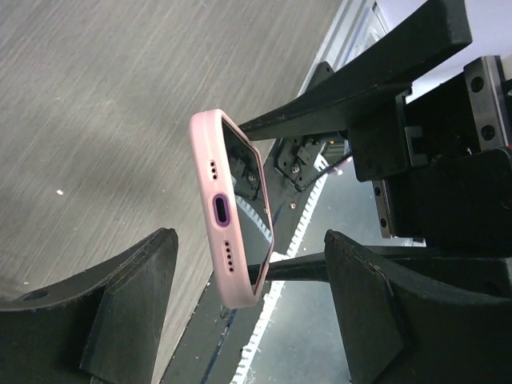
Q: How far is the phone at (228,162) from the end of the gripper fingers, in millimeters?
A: Approximately 48 millimeters
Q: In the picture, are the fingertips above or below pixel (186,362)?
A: Above
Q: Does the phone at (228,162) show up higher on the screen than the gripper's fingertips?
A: Yes
